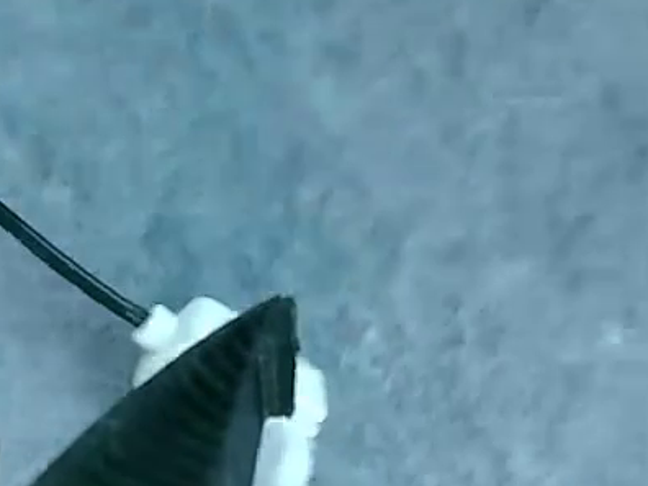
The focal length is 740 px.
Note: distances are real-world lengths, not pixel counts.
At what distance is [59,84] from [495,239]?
0.438 feet

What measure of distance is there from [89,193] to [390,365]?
0.103 metres

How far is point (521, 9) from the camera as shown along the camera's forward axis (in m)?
0.199

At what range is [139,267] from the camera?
22.4 centimetres

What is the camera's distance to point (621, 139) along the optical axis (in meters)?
0.208

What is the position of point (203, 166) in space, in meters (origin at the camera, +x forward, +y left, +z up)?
(0.215, 0.035, 0.022)

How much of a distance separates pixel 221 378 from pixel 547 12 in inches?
5.75

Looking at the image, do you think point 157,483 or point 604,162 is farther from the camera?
point 604,162

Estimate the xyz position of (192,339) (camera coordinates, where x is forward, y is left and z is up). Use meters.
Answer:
(0.209, 0.036, -0.027)

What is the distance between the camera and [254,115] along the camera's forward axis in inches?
8.28

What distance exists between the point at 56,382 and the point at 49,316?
21 millimetres

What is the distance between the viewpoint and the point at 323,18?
0.663 feet

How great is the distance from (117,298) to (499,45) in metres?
0.135

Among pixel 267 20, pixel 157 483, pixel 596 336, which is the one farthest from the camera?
pixel 596 336

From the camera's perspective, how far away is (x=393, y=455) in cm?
23.5

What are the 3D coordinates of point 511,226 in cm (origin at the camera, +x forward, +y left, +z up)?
(21.6, -5.5, 0.5)

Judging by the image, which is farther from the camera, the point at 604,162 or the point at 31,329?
the point at 31,329

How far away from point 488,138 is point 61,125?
0.403ft

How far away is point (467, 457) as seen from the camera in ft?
0.767

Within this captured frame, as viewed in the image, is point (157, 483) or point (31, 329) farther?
point (31, 329)

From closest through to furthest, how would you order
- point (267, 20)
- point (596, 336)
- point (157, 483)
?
point (157, 483) → point (267, 20) → point (596, 336)

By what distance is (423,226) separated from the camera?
21.7 centimetres

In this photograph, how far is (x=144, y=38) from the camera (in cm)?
20.6
